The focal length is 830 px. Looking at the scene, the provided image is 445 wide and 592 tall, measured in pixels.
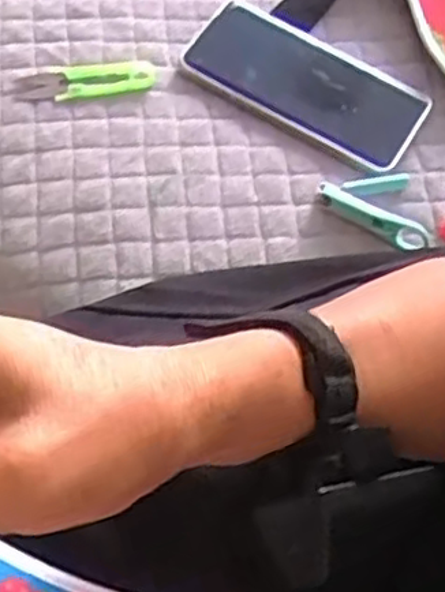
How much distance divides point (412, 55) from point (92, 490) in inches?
18.92

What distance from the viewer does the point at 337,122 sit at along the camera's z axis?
559mm

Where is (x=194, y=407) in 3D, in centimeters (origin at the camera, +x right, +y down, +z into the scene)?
(-0.8, 3.3, 24.3)

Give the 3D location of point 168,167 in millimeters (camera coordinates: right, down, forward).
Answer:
(-35, -83, 536)

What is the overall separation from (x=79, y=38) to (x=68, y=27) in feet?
0.04

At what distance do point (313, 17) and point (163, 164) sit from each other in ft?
0.58

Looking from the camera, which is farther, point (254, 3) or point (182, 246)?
point (254, 3)

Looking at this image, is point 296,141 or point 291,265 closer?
point 291,265

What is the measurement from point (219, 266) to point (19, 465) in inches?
12.57

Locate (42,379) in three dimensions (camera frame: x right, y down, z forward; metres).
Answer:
(-0.046, 0.021, 0.211)

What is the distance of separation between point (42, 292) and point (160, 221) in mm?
84

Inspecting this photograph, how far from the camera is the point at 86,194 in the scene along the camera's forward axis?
0.52 metres

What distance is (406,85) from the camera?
22.98 inches

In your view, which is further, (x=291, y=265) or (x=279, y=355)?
(x=291, y=265)

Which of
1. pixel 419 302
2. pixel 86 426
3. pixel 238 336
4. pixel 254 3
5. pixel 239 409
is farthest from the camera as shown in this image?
pixel 254 3

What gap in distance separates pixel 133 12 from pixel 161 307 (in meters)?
0.25

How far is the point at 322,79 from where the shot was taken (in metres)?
0.57

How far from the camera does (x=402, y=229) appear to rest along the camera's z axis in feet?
1.73

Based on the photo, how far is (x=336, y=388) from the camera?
29.6 cm

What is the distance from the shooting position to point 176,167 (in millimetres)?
537

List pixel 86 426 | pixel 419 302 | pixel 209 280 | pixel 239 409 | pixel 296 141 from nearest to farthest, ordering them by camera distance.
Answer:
pixel 86 426
pixel 239 409
pixel 419 302
pixel 209 280
pixel 296 141

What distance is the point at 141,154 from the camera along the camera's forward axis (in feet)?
1.76

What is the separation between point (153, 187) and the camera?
527 mm
